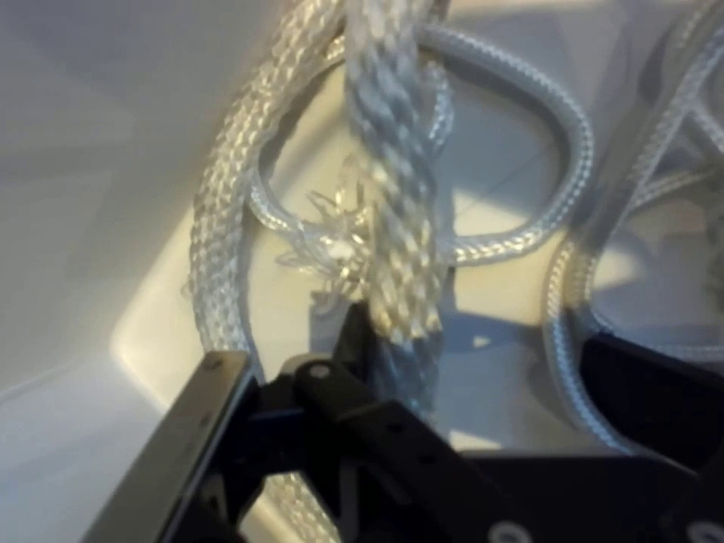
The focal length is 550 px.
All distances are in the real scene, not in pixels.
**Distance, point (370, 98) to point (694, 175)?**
83 millimeters

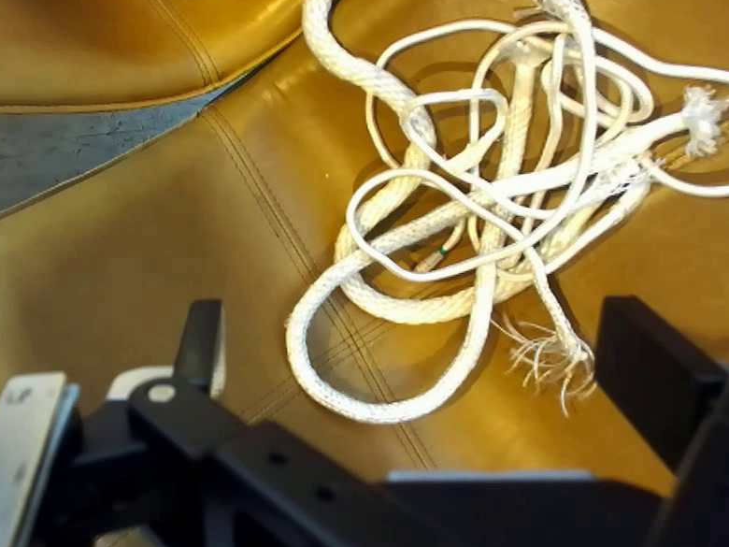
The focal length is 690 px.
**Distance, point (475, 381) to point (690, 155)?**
204 millimeters

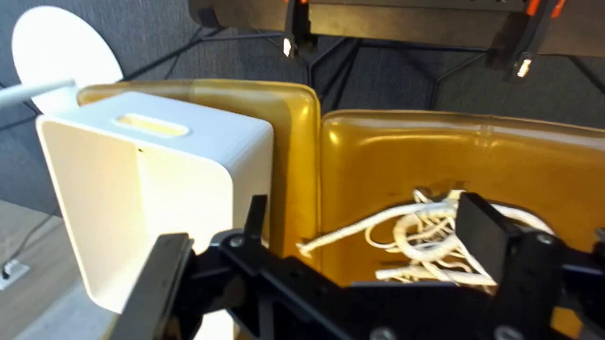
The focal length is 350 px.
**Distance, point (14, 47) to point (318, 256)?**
1877 millimeters

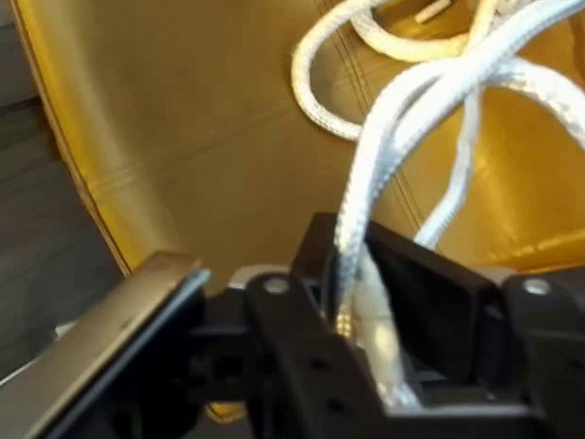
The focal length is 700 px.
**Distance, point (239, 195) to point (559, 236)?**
257 millimeters

